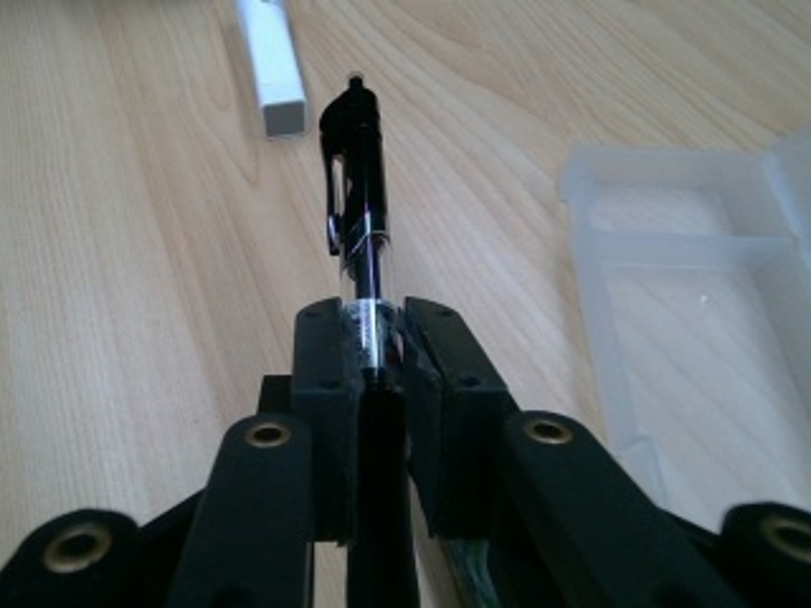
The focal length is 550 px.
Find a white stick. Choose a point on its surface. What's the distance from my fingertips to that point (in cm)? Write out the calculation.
Where the fingertips would meet: pixel (369, 335), depth ≈ 11.2 cm
White stick: pixel (274, 67), depth ≈ 23.4 cm
Forward = object depth − fingertip depth = 23.4 − 11.2 = 12.2 cm
Right of the fingertips ≈ -3.1 cm
Down from the fingertips ≈ -10.7 cm
Total distance = √(forward² + right² + down²) = √(12.2² + (-3.1)² + (-10.7)²) = 16.5 cm
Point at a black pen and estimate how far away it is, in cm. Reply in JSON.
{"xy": [356, 178], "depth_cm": 12.5}
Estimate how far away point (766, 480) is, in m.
0.169
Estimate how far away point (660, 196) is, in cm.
22.6
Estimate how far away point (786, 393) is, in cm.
18.3
